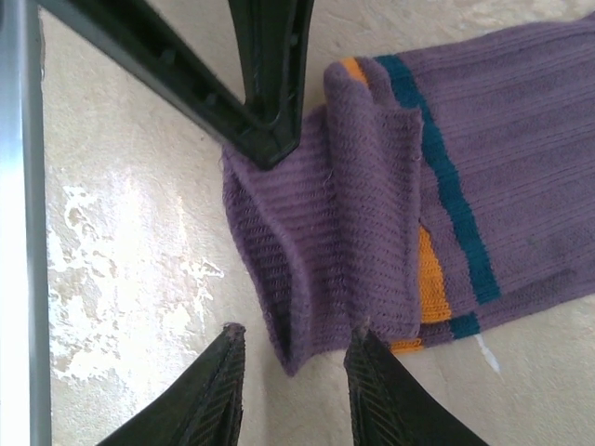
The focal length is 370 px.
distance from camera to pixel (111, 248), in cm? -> 12.4 centimeters.
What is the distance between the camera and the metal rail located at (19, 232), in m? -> 0.123 meters.
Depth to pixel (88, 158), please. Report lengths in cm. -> 13.0 centimeters.
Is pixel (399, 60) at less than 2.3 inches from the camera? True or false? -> False.
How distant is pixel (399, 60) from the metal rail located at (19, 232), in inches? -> 5.8 inches.
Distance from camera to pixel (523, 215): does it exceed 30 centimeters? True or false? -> False.
